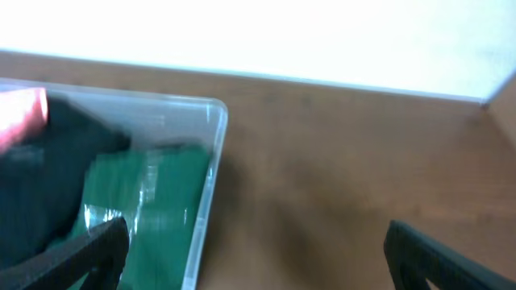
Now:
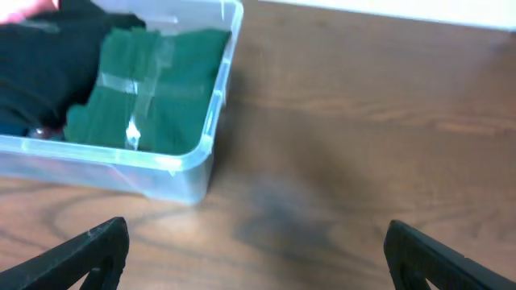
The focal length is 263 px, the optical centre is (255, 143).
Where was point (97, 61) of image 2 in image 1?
[81, 192]
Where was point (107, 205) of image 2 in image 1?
out of view
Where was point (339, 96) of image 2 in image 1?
[324, 181]
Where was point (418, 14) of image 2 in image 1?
[396, 87]
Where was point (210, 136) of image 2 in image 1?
[193, 279]
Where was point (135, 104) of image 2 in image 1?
hidden
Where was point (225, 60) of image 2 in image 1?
[209, 178]
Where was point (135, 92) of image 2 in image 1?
hidden
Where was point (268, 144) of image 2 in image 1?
[255, 242]
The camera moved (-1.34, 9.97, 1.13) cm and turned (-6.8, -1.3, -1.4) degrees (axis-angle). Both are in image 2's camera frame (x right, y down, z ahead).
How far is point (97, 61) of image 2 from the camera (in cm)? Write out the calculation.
In image 1: (81, 192)
Lens distortion: small
With the camera's turn undone = (81, 192) rotated by (6.8, 1.3, 1.4) degrees = (91, 156)
Shift in y = 156 - 61 = 95 px
Pixels from centre = 156 - 143 = 13 px
Depth = (focal length * move down - pixels from centre * move ahead) / shift = (263 * 9.97 - 13 * 1.13) / 95 = (2622.11 - 14.69) / 95 = 2607.42 / 95 = 27.4 cm
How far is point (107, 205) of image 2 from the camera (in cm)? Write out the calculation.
In image 1: out of view, so can't triangulate
Depth ≈ 33.1 cm
